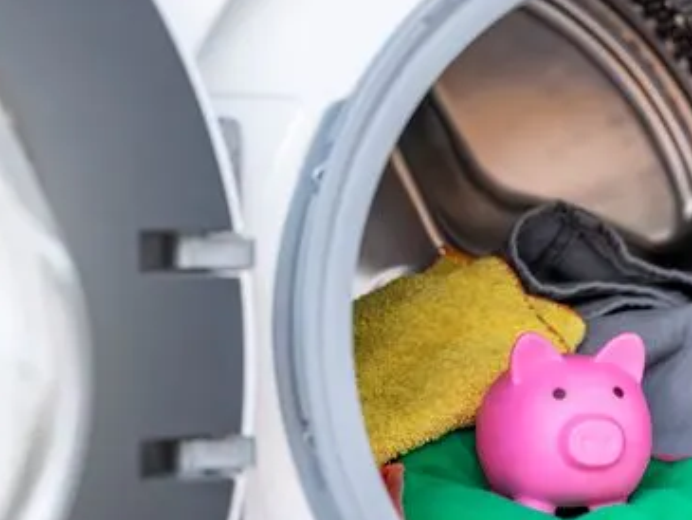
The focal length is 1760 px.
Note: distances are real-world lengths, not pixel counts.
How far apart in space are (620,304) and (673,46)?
31 cm

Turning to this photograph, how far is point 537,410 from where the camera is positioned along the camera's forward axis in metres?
1.15

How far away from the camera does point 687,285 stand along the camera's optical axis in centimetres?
144

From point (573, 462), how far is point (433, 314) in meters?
0.21

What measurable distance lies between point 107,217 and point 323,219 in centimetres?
12

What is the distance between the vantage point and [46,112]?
81 centimetres

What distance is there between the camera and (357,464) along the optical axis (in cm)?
89

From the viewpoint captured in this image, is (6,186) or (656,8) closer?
(6,186)

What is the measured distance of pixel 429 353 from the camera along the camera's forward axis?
1.27 metres

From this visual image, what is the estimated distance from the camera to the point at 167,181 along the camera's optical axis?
83cm

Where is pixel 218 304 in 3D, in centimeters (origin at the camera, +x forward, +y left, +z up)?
(84, 6, -2)

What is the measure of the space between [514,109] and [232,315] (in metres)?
0.79

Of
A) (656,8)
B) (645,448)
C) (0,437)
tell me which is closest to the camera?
(0,437)

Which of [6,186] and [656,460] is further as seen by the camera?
[656,460]

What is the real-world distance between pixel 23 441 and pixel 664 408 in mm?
655

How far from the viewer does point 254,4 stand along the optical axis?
909 mm

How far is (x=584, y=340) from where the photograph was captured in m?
1.35

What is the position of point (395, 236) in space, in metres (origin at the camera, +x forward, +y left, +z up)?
(1.59, -0.04, 0.02)

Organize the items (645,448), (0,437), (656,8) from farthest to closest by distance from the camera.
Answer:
(656,8), (645,448), (0,437)

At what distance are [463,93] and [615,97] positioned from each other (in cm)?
14

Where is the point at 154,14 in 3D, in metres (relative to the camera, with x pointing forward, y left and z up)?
(0.83, 0.09, 0.11)

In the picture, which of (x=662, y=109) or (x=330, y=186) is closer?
(x=330, y=186)

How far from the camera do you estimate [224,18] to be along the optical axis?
90 centimetres
